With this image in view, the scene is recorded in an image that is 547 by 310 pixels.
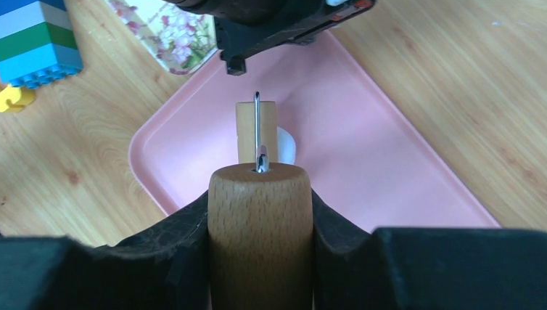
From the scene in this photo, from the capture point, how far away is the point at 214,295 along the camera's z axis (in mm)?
98

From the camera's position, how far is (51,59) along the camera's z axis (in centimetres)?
27.9

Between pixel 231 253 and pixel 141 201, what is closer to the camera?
pixel 231 253

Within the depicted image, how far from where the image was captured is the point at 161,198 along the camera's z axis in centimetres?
30.3

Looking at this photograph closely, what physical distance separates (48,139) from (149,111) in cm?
12.0

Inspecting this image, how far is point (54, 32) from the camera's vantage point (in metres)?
0.28

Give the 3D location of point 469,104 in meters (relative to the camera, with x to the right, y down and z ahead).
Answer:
(0.162, -0.042, 0.253)

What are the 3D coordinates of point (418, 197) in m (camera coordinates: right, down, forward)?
(0.126, 0.037, 0.268)

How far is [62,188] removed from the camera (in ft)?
1.08

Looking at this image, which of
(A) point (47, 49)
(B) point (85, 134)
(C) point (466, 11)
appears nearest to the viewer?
(C) point (466, 11)

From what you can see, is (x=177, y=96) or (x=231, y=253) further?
(x=177, y=96)

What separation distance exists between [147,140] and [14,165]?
16.3 cm

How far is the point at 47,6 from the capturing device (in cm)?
28.3

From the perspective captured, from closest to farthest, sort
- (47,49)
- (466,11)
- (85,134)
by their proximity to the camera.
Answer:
1. (466,11)
2. (47,49)
3. (85,134)

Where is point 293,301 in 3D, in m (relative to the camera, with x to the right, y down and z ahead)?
(0.006, 0.045, 0.096)

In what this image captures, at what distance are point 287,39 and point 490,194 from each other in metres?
0.22

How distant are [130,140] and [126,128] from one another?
0.01 meters

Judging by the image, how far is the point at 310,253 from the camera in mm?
96

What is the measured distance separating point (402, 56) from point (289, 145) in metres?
0.12

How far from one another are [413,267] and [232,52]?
165 mm

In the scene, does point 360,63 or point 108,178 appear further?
point 108,178

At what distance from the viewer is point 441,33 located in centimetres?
25.0

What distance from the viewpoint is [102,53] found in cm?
30.4
